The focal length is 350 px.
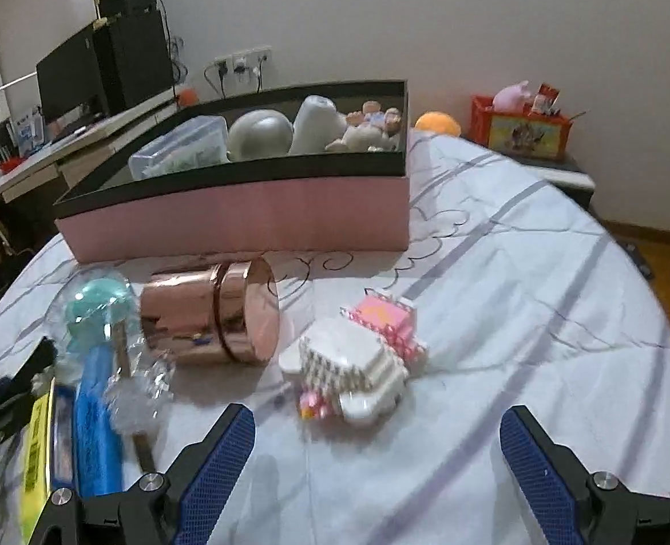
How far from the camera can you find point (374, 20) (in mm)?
991

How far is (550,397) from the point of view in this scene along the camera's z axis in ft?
0.362

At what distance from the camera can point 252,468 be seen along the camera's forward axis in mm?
110

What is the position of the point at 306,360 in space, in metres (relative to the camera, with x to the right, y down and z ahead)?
(-0.010, 0.030, 0.120)

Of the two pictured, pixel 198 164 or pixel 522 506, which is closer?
pixel 522 506

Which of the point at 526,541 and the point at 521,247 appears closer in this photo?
the point at 526,541

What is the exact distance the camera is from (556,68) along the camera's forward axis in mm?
944

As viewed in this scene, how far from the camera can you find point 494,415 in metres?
0.110

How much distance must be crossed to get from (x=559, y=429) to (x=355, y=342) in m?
0.083

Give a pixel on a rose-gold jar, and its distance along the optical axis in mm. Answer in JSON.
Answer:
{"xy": [211, 319], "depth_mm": 131}

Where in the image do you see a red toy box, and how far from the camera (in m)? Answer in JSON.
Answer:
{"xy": [526, 130], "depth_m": 0.956}

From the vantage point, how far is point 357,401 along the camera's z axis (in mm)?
108

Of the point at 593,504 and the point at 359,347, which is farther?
the point at 359,347

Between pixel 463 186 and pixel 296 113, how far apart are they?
0.218 meters

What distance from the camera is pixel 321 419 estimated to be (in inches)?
4.79

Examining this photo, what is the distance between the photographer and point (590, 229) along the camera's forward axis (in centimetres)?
19.0

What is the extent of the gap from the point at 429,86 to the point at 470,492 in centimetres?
130.4

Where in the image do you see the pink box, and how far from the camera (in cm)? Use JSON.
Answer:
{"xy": [245, 210], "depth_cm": 19.5}

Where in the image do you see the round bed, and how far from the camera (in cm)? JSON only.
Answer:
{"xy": [497, 325], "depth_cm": 14.2}

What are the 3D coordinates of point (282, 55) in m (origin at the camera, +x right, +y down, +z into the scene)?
(-0.214, -0.808, 1.121)

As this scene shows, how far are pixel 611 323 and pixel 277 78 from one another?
53.08 inches
